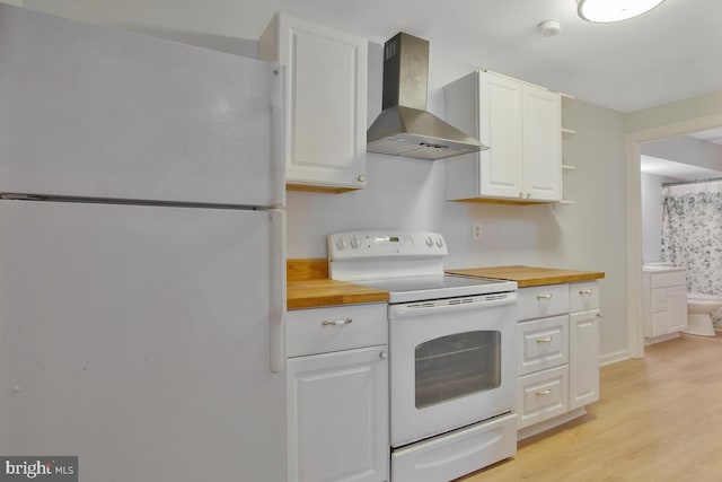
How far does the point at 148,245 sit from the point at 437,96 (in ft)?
6.76

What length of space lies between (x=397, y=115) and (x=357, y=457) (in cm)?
157

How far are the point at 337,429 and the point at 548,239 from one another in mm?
2384

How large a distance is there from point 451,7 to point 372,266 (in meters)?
1.44

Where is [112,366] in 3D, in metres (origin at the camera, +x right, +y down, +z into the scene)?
(-0.66, 0.33, 1.03)

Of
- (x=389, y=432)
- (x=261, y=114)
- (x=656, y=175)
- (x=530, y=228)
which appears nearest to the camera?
(x=261, y=114)

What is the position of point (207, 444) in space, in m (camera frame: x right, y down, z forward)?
(-0.46, 0.60, 1.14)

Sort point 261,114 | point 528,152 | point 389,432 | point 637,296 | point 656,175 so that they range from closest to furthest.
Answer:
point 261,114, point 389,432, point 528,152, point 637,296, point 656,175

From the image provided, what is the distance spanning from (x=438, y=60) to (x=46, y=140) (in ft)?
7.36

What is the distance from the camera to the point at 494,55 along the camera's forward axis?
256cm

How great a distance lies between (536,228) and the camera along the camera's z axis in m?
3.03

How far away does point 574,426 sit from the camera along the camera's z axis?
2318 millimetres

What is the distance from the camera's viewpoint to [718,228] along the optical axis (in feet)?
15.7

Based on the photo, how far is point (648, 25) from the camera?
2.18 meters

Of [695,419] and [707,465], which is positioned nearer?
[707,465]

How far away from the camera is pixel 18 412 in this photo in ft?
3.08

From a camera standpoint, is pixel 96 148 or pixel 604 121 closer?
pixel 96 148

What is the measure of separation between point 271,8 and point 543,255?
2.56m

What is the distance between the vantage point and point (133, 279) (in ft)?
3.43

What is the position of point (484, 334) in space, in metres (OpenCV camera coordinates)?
(0.62, 0.47, 1.93)

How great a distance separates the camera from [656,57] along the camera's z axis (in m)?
2.58

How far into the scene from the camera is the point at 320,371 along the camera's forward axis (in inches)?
58.1

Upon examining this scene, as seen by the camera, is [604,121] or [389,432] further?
[604,121]
